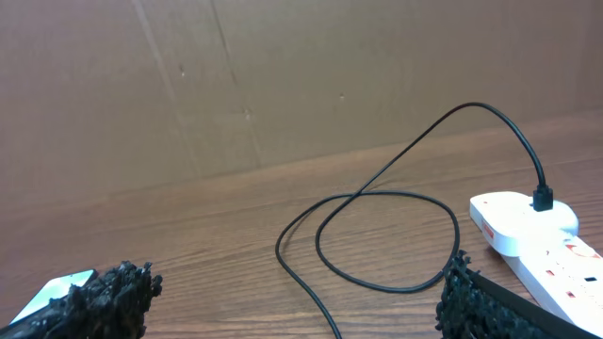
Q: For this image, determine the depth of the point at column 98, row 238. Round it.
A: 54 centimetres
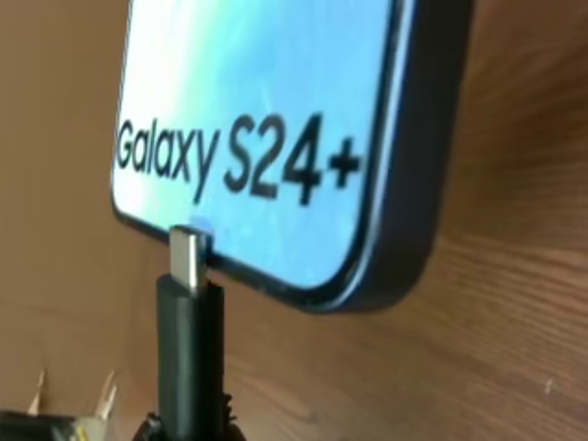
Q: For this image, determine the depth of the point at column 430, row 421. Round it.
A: 40 centimetres
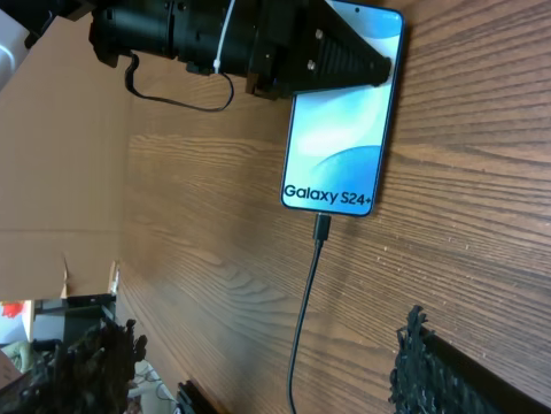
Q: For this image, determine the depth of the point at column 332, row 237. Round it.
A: 35 centimetres
